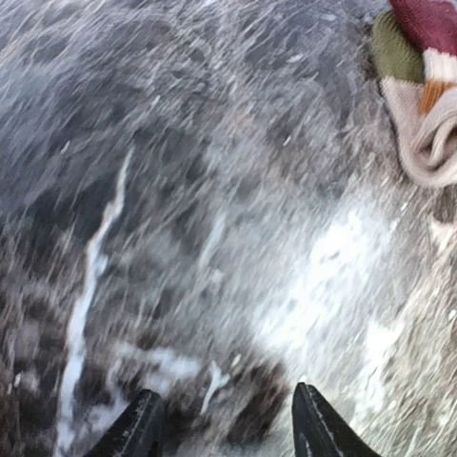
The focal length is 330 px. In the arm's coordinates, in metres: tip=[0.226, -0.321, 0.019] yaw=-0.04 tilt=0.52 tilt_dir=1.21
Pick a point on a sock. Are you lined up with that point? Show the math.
Sock: at (434, 28)
Spot straight below the gripper: (224, 394)
Offset right in the picture ≈ 0.092 m
Offset up in the picture ≈ 0.142 m
Picture right, in the arm's axes = (cos(yaw), sin(yaw)) = (cos(-0.04), sin(-0.04)) = (0.999, -0.040)
Picture up, in the arm's axes = (-sin(yaw), cos(yaw)) = (0.040, 0.999)
Move = offset right × picture right + offset up × picture up = 0.092 × (0.999, -0.040) + 0.142 × (0.040, 0.999) = (0.098, 0.138) m
Target = tip + move = (0.226, -0.321) + (0.098, 0.138) = (0.324, -0.183) m
Distance to move = √(0.098² + 0.138²) = 0.169 m
Lined up (within 0.02 m)? 0.169 ≥ 0.02, so no
